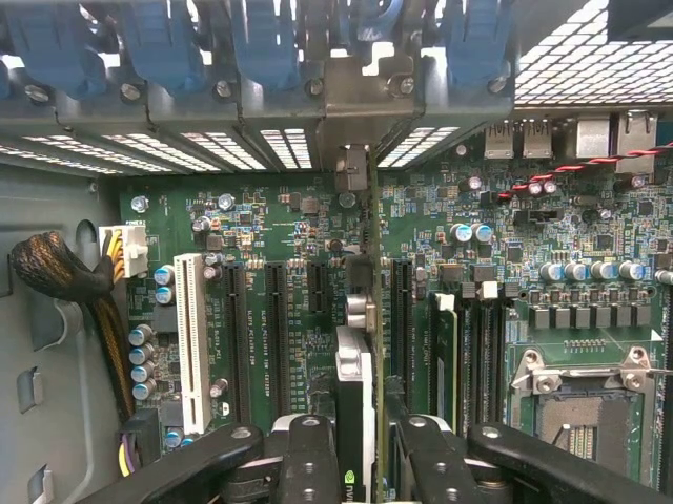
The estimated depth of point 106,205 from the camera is 200 mm.
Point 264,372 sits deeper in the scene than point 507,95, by 115 mm.
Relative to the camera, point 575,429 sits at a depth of 214 mm.
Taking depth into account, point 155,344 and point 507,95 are 189 mm apart.
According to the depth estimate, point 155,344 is 205 mm from the camera.
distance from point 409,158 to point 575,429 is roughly 169 mm
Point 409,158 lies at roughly 164 mm from the camera.
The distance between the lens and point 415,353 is 210 mm.
